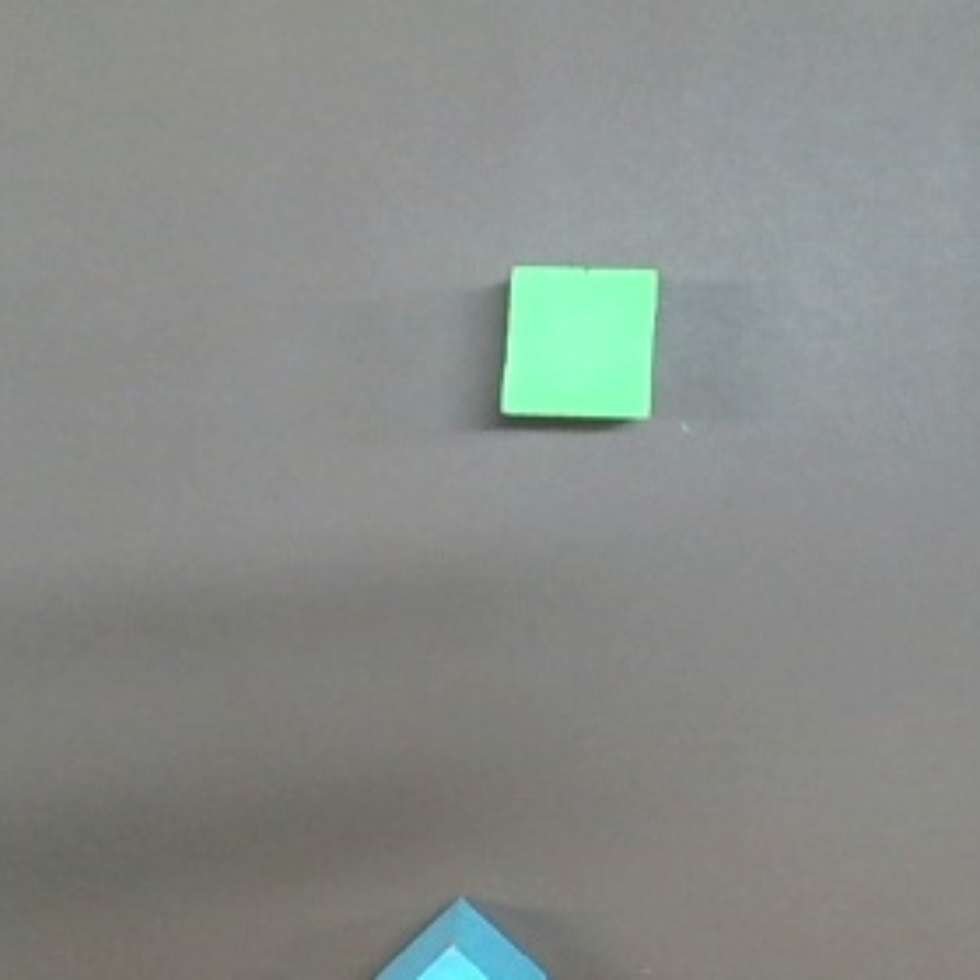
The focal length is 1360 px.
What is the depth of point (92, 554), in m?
0.609
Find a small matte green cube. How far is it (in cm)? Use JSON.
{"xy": [579, 327], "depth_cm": 53.9}
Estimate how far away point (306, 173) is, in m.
0.581
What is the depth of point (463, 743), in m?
0.628
